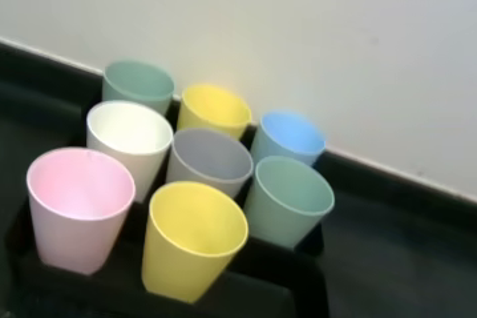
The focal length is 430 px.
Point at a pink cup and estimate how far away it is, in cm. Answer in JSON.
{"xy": [80, 182], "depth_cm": 34.6}
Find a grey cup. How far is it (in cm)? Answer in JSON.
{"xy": [210, 157], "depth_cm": 41.9}
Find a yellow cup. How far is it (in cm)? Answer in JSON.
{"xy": [198, 221], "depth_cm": 36.1}
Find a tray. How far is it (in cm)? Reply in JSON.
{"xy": [263, 309], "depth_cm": 39.3}
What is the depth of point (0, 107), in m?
0.487
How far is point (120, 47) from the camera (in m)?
0.492
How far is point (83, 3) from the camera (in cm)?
46.4
